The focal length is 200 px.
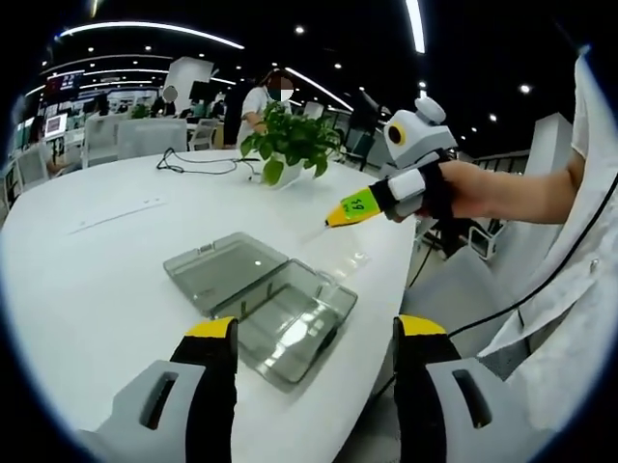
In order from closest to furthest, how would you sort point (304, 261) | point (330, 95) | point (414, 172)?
point (414, 172) → point (304, 261) → point (330, 95)

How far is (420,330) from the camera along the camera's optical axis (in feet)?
0.285

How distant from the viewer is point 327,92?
4668 millimetres

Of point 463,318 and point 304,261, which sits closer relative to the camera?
point 463,318

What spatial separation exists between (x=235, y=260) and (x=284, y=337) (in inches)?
5.42

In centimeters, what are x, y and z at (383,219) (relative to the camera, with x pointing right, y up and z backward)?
(26.7, 4.1, -74.1)

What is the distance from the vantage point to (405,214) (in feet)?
0.613

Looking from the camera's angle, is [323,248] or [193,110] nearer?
[323,248]

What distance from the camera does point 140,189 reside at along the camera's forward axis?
0.426 metres

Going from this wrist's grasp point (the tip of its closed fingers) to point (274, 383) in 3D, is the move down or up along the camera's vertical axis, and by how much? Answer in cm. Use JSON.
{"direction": "down", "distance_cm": 10.4}

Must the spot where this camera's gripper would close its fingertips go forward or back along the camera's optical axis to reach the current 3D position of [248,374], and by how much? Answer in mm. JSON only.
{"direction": "forward", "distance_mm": 52}

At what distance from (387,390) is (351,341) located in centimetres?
8.7

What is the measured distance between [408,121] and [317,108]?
589.8 centimetres

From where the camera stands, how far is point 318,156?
2.155 feet

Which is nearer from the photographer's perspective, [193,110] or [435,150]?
[435,150]

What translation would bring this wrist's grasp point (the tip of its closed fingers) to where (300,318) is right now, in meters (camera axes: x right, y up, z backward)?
(-0.021, -0.063, -0.144)

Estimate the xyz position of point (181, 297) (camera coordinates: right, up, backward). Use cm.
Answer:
(-18.0, -9.2, -22.3)

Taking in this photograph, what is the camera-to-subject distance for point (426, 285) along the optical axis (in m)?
0.327

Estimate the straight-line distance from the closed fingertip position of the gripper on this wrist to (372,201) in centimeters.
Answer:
11.2

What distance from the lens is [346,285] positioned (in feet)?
1.150

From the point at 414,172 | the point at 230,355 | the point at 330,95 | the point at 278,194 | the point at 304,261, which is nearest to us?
the point at 230,355

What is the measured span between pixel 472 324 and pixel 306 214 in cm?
48.7

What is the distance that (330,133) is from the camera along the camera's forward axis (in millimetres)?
654

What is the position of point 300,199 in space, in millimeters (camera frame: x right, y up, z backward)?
(-43, 105, -678)

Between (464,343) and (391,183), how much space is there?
0.637 feet

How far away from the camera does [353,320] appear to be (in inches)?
10.98

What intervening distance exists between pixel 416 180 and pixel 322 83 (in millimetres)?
5709
